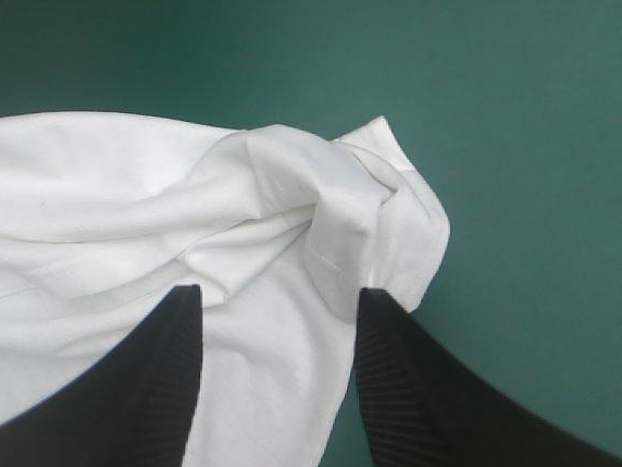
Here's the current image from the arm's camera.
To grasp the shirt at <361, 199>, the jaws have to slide right.
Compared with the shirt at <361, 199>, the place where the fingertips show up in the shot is lower.
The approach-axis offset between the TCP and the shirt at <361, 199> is 3.9 in.
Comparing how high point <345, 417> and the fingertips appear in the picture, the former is lower.
